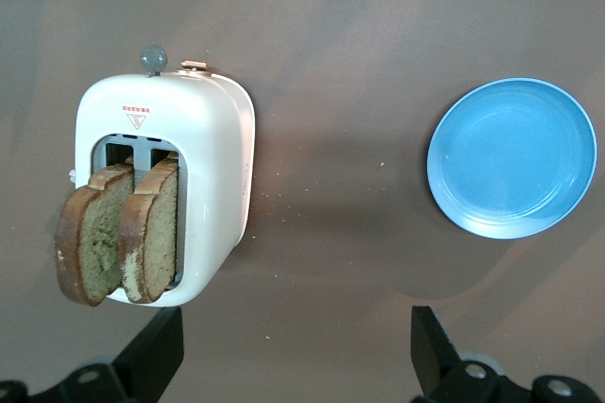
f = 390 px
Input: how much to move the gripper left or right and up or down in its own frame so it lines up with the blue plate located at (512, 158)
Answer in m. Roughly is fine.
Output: Right 0.25 m; up 0.05 m
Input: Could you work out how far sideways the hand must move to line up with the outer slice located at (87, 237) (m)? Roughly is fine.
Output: Left 0.17 m
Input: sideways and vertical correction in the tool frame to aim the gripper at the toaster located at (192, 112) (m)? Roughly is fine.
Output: Left 0.10 m; up 0.09 m
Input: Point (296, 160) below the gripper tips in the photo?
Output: No
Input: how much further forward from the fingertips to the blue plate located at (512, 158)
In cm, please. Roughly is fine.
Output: 33 cm
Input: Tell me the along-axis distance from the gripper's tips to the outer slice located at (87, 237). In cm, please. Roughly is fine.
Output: 13 cm
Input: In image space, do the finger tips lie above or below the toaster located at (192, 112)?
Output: Below
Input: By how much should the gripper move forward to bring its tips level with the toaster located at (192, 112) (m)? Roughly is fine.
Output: 0.18 m
